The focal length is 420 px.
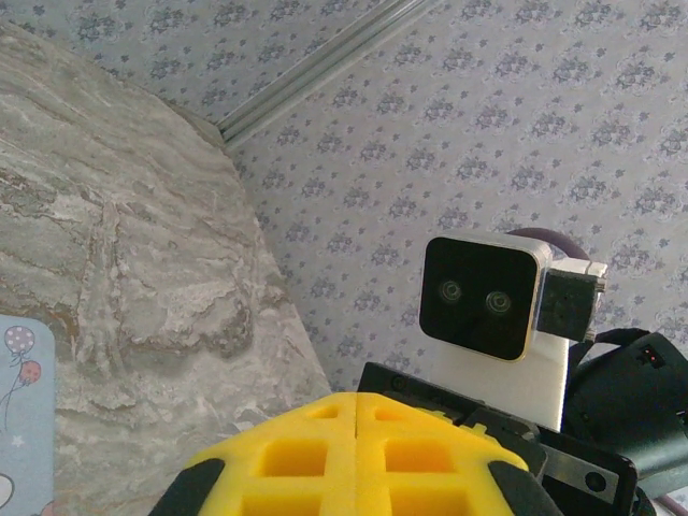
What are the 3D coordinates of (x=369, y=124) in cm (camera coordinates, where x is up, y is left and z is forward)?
(22.8, -4.7, 71.8)

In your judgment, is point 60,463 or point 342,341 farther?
point 342,341

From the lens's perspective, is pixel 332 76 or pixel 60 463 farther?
pixel 332 76

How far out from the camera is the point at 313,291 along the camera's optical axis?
2.378ft

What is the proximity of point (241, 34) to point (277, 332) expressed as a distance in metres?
0.449

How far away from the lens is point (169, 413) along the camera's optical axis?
1.293 feet

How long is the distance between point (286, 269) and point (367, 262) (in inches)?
5.77

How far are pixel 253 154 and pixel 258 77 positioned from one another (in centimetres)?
13.5

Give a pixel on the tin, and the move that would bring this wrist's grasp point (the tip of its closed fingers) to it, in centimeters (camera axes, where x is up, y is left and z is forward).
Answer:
(22,419), offset (-5.2, 17.3, 13.0)

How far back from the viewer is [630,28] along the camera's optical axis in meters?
0.588

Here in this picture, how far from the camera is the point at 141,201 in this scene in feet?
1.666

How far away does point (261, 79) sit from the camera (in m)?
0.736

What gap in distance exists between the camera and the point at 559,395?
0.144 meters

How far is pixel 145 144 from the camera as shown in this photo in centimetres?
56.4

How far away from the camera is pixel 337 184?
72.9cm

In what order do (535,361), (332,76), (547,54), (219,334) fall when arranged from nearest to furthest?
(535,361)
(219,334)
(547,54)
(332,76)

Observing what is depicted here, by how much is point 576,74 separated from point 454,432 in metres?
0.693

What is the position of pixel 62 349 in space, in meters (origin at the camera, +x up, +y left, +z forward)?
(-0.074, 0.225, 0.337)
